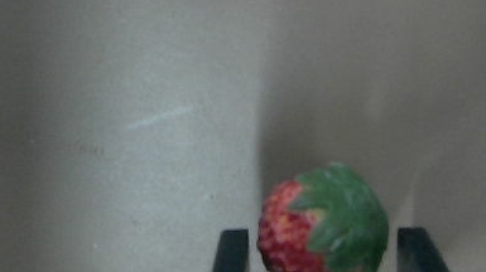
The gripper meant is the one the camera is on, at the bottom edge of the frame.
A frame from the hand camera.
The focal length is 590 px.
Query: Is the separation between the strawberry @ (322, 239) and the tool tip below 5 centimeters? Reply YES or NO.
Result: YES
